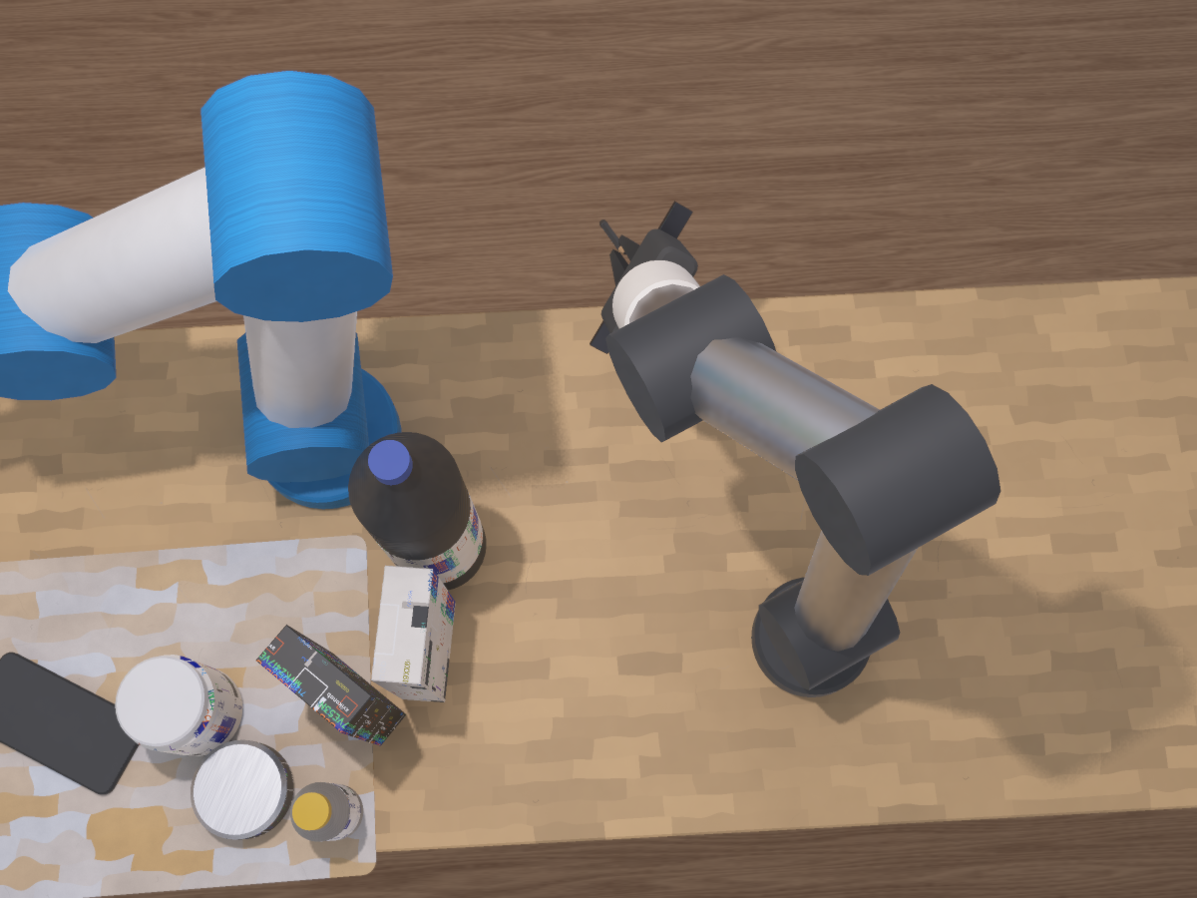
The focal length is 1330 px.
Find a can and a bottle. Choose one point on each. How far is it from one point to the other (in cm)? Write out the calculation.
Can: pixel (241, 789), depth: about 117.0 cm
Bottle: pixel (326, 811), depth: about 109.2 cm
Offset across the image: about 9.0 cm
Depth offset = 117.0 - 109.2 = 7.8 cm
Straight-line distance = sqrt(offset across the image^2 + depth offset^2) = sqrt(9.0^2 + 7.8^2) = 11.9 cm
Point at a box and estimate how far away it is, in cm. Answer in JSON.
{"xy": [413, 635], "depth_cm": 107.1}
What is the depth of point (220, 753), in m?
1.178
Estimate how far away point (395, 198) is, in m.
2.254
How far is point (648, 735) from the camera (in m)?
1.216
